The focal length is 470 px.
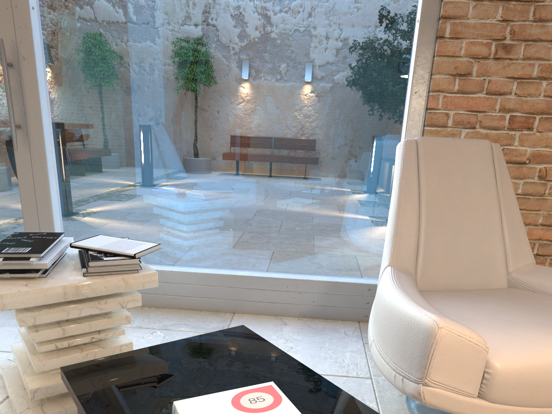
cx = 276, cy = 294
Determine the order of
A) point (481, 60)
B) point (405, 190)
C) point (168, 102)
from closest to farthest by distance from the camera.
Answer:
point (405, 190)
point (481, 60)
point (168, 102)

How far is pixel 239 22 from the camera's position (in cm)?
223

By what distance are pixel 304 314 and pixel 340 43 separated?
4.48ft

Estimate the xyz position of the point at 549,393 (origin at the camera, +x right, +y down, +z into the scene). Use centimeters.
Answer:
(79, 28, 135)

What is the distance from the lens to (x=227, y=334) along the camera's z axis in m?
1.56

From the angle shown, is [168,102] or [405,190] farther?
[168,102]

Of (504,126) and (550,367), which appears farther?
(504,126)

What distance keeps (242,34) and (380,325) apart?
1592mm

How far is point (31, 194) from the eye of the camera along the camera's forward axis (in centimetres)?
252

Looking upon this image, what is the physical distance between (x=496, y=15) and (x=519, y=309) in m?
1.35

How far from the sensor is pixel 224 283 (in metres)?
2.60

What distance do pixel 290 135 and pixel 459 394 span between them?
1.58 meters

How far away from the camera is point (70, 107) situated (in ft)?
7.92

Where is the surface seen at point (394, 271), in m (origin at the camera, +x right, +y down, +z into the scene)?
(0.44, -0.09, 1.77)

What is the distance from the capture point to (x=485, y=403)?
4.38ft

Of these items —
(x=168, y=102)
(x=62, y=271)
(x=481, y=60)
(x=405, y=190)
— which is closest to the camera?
(x=62, y=271)

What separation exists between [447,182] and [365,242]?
668 millimetres

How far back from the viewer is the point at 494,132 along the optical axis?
7.26 ft

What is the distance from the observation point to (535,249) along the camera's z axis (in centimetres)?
238

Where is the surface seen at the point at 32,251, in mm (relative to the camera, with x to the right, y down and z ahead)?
(-800, -142, 1544)

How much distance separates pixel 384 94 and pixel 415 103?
0.16m

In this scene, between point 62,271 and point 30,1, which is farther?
point 30,1

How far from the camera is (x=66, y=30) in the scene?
2298 millimetres
